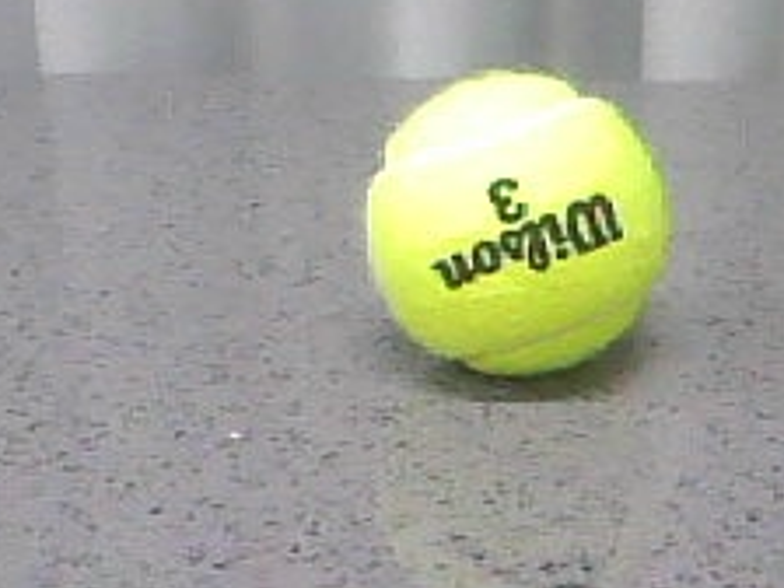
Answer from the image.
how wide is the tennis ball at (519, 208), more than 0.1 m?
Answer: no
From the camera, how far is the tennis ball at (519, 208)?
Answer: about 0.360 m
